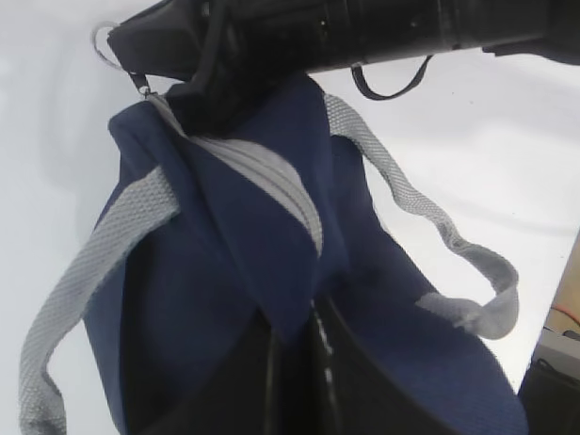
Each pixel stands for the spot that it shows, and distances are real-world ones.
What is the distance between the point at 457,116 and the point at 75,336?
376 millimetres

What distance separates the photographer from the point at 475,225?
0.415 meters

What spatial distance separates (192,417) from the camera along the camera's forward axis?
0.068m

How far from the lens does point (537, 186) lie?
428mm

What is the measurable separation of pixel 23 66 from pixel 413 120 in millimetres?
325

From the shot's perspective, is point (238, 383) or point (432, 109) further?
point (432, 109)

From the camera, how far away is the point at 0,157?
1.169 feet

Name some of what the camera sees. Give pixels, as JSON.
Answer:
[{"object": "grey zipper", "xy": [268, 178]}]

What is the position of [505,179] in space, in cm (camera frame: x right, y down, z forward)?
(19.6, -3.5, 42.6)

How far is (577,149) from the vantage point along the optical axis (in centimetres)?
44.0

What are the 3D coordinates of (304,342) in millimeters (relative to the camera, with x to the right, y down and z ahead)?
(3, 26, 97)

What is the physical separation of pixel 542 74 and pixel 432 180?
6.29 inches

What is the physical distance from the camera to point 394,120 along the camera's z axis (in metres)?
0.424

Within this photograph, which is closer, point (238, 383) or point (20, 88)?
point (238, 383)

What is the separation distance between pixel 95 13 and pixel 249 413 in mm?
371

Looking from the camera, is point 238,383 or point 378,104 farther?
point 378,104

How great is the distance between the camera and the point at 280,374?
84mm

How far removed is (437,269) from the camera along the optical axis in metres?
0.402
